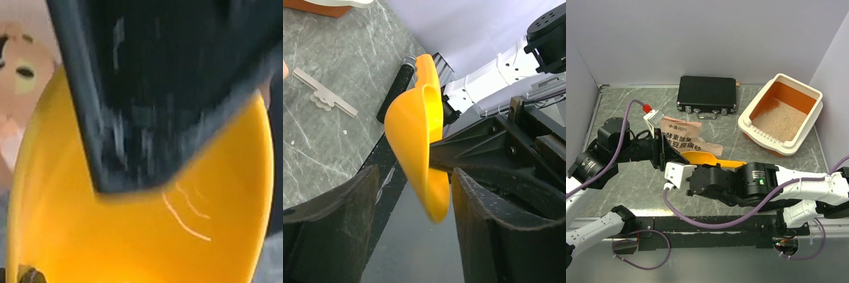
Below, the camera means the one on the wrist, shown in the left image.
Operator: If I'm looking through this camera, how far away is the empty scoop bowl located at (x=146, y=257)? [cm] No need to be exact. Tell me briefly.
Robot: 16cm, roughly.
Operator: From where the camera is, is the spot at pixel (x=77, y=220) the more distant one compared to the spot at pixel (x=219, y=107)? Answer yes or no.
Robot: yes
Operator: For this image, determine the depth of the spot at pixel (x=219, y=271). [cm] No need to be exact. Tell me briefly.
Robot: Estimated at 15cm.
Operator: Can you tell if the spot at pixel (x=195, y=4) is closer to the camera than the spot at pixel (x=170, y=200)? Answer yes or no.
Robot: yes
Operator: Identify whichever of the spot at pixel (x=134, y=241) and the spot at pixel (x=198, y=62) lies farther from the camera. Tell me briefly.
Robot: Looks like the spot at pixel (x=134, y=241).
Operator: Measure how far the empty scoop bowl located at (x=146, y=257) and the spot at pixel (x=170, y=200) are from each other. [cm] No need to be exact. Tell me briefly.
Robot: 2cm
